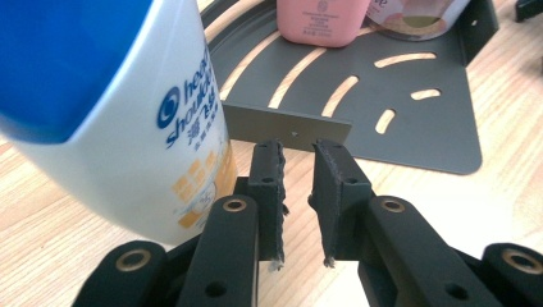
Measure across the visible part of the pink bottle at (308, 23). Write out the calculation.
True size ≈ 6.4 cm
Opposite edges: (278, 23), (360, 23)
Size in pixels = 360 - 278 = 82 px
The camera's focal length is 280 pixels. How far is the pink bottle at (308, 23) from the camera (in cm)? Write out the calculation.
Distance = focal length * true size / size in pixels = 280 * 6.4 / 82 = 21.9 cm
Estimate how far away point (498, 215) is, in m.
0.176
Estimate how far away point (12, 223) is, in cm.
17.1
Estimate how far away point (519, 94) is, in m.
0.221
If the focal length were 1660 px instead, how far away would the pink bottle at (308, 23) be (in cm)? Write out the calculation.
Distance = focal length * true size / size in pixels = 1660 * 6.4 / 82 = 129.6 cm
